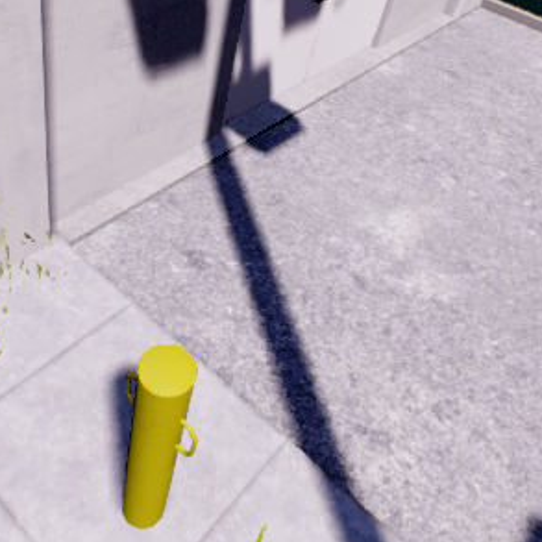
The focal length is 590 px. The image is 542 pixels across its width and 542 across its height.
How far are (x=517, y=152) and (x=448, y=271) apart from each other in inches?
87.7

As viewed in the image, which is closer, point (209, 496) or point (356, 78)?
point (209, 496)

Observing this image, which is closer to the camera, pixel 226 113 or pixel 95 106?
pixel 95 106

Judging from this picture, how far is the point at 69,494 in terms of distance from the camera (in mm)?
3004

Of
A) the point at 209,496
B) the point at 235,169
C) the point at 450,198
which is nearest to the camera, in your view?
the point at 209,496

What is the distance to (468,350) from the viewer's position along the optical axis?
173 inches

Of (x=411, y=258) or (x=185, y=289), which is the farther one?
(x=411, y=258)

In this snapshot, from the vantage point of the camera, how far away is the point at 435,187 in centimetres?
559

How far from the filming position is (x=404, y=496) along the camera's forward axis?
3.58m

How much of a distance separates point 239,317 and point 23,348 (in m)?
1.41

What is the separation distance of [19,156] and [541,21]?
8.35 metres

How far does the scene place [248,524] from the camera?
3.13m

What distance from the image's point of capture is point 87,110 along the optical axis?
3.74 m

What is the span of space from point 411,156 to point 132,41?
3.19 metres

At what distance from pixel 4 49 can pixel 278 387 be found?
2.51 meters

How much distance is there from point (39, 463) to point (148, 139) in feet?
8.09

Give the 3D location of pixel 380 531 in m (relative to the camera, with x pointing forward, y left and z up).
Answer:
(3.27, -0.52, -1.26)

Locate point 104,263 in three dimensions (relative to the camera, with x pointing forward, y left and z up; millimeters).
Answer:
(4146, 1192, 71)

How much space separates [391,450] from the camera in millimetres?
3747

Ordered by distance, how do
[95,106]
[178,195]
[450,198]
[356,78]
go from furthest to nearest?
[356,78]
[450,198]
[178,195]
[95,106]

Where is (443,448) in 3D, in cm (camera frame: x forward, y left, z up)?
(384, -99, -101)

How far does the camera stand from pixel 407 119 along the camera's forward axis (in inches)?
249

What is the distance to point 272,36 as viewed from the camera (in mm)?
5213
